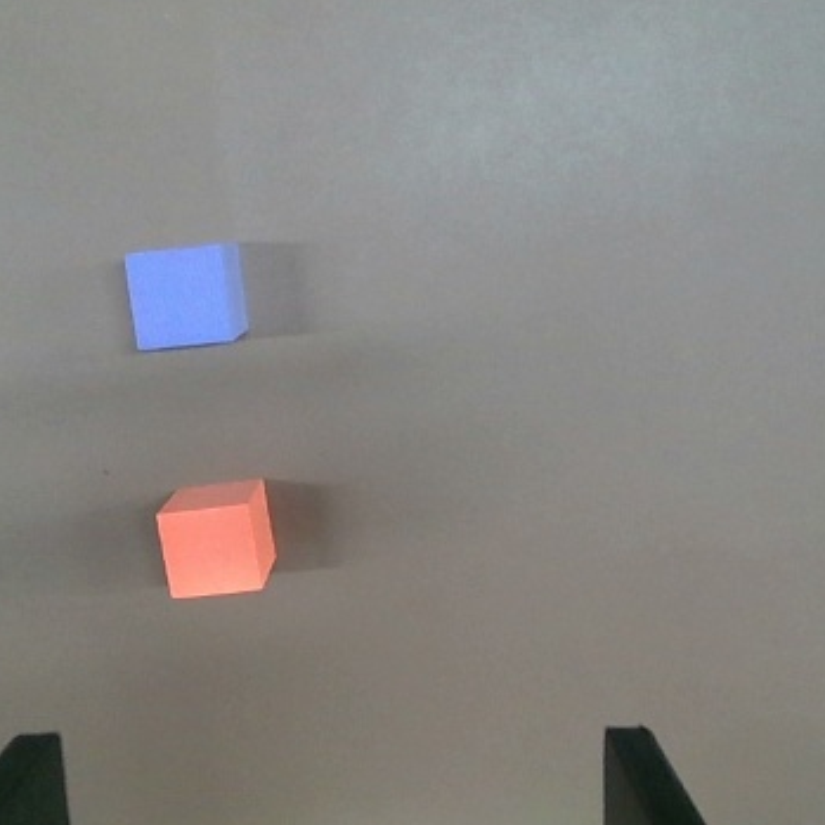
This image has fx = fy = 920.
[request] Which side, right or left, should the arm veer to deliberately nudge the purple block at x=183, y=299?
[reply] left
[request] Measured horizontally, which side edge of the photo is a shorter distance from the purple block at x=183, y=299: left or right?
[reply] left
